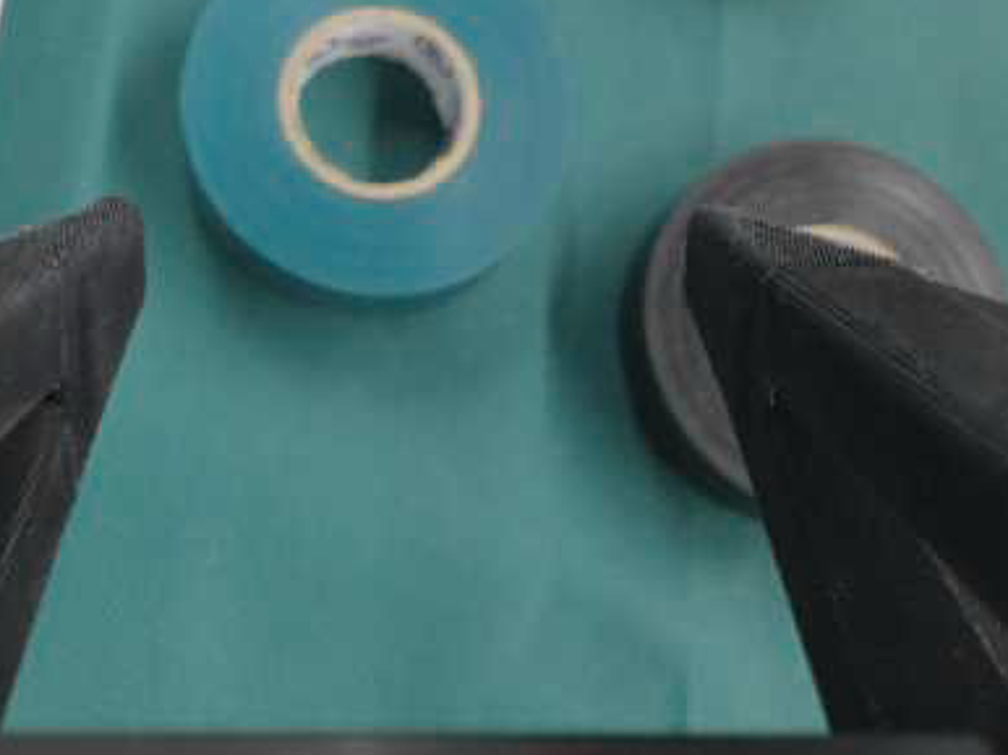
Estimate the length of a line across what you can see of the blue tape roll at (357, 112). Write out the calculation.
Real size ≈ 7.0 cm
Edge pixels: (184, 112), (562, 112)
Apparent size = 562 − 184 = 378 px
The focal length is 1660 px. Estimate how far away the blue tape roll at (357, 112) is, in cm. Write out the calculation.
Depth = focal length × real size / apparent size = 1660 × 7.0 / 378 = 30.7 cm
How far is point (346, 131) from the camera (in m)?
0.32
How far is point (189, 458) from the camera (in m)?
0.29
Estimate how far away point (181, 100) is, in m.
0.30
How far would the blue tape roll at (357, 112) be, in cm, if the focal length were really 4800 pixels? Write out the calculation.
Depth = focal length × real size / apparent size = 4800 × 7.0 / 378 = 88.9 cm
